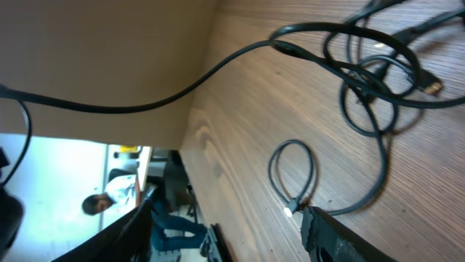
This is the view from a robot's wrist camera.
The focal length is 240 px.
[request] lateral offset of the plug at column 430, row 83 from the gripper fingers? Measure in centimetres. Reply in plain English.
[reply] The off-center distance of the plug at column 430, row 83 from the gripper centerline is 19 centimetres right.
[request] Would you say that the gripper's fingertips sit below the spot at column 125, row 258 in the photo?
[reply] No.
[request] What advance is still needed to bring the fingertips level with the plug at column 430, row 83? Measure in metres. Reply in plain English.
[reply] In the pointing direction, the distance still to close between the jaws and the plug at column 430, row 83 is 0.15 metres.
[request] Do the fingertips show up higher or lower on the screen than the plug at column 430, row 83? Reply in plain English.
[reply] The fingertips are lower in the picture.
